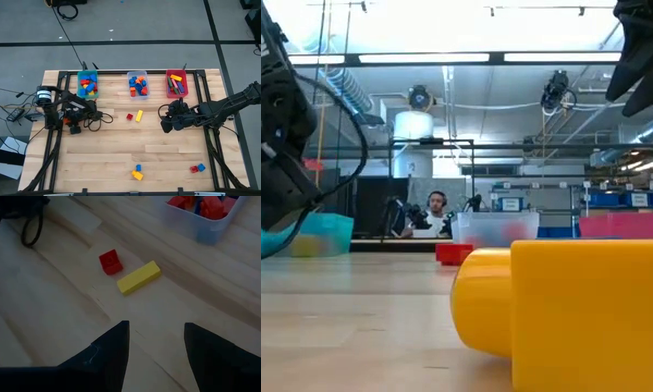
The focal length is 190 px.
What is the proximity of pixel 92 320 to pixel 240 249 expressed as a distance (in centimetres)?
26.6

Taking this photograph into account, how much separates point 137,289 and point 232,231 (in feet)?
0.613

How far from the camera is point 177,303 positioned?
28.4cm

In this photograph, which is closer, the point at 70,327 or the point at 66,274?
the point at 70,327

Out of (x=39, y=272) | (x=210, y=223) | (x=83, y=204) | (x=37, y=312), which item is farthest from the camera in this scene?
(x=83, y=204)

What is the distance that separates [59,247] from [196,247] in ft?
0.901

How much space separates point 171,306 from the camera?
285 mm

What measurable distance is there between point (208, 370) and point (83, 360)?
0.166 feet

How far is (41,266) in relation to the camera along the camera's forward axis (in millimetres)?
392

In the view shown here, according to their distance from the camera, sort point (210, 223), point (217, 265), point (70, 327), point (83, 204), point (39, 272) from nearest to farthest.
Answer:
point (210, 223), point (217, 265), point (70, 327), point (39, 272), point (83, 204)

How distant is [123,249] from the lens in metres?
0.350

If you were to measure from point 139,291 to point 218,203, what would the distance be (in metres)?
0.176

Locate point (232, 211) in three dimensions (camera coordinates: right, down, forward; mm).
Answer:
(146, -118, 257)

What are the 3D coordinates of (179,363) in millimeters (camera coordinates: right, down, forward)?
(68, 96, 252)

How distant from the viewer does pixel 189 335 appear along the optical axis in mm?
98

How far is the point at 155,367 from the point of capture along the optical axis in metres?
0.259

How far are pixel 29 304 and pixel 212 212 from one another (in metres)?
0.355

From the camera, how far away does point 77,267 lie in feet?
1.194

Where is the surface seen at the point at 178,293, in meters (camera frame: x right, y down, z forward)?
(0.075, -0.001, 0.290)

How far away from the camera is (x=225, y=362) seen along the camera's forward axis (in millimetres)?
62

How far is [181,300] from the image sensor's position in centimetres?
28.4

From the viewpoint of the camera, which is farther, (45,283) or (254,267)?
(45,283)

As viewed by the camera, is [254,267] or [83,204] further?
[83,204]
